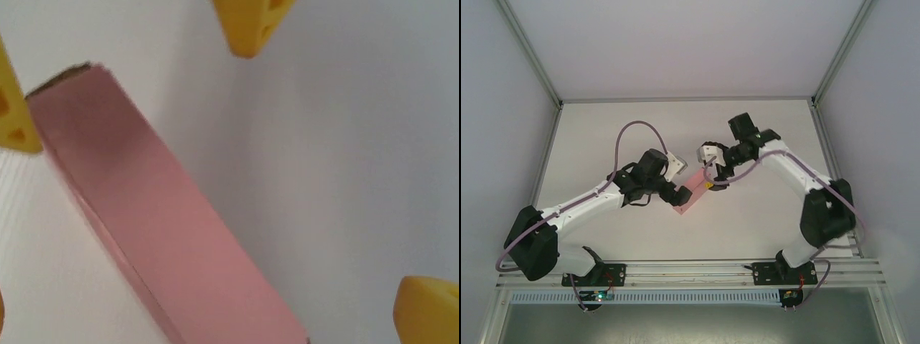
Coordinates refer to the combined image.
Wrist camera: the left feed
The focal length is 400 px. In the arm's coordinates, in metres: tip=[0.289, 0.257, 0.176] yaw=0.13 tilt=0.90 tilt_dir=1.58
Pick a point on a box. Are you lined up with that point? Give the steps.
Box: at (167, 225)
Spot straight below the gripper: (180, 305)
Error right in the picture ≈ -0.005 m
Error up in the picture ≈ 0.028 m
Picture right, in the arm's axes = (cos(yaw), sin(yaw)) = (cos(0.13), sin(0.13)) = (0.992, 0.130)
Picture up, in the arm's axes = (-sin(yaw), cos(yaw)) = (-0.130, 0.992)
Move = error right × picture right + error up × picture up = -0.005 × (0.992, 0.130) + 0.028 × (-0.130, 0.992) = (-0.009, 0.027) m
Goal = tip + move = (0.289, 0.257) + (-0.009, 0.027) = (0.280, 0.284) m
Length of the move = √((-0.009)² + 0.027²) = 0.028 m
Lined up (within 0.02 m)? 0.028 ≥ 0.02, so no
